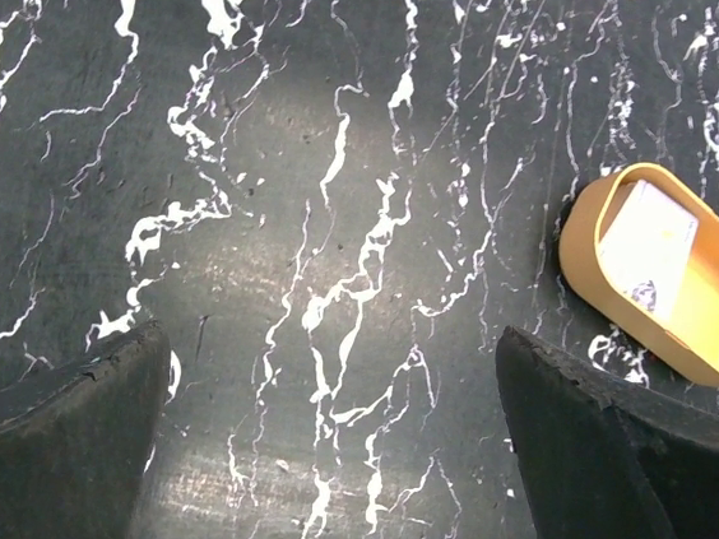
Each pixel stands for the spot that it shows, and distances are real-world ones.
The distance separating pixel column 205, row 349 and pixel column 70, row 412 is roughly 22 cm.
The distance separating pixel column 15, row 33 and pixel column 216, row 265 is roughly 17 cm.
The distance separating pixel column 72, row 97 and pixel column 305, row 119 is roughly 13 cm.
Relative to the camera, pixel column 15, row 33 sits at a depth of 29 cm.
